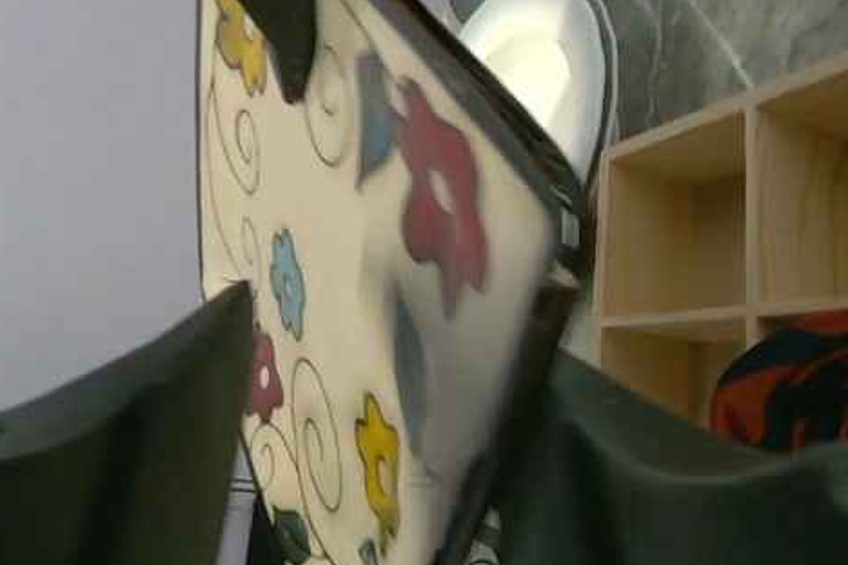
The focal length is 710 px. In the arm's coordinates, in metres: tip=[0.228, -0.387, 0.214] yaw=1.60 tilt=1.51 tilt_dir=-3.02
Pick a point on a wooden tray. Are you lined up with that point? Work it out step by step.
Wooden tray: at (819, 191)
Where the gripper would land, going straight down: (378, 306)
Error right in the image ≈ 0.013 m
Error up in the image ≈ 0.083 m
Image right, in the arm's axes = (cos(yaw), sin(yaw)) = (cos(1.60), sin(1.60)) = (-0.029, 1.000)
Image up, in the arm's axes = (-sin(yaw), cos(yaw)) = (-1.000, -0.029)
Move = error right · image right + error up · image up = 0.013 · (-0.029, 1.000) + 0.083 · (-1.000, -0.029) = (-0.083, 0.011) m
Goal = tip + move = (0.228, -0.387) + (-0.083, 0.011) = (0.145, -0.376) m
Length of the move = √((-0.083)² + 0.011²) = 0.084 m
Lined up (within 0.02 m)? 0.084 ≥ 0.02, so no
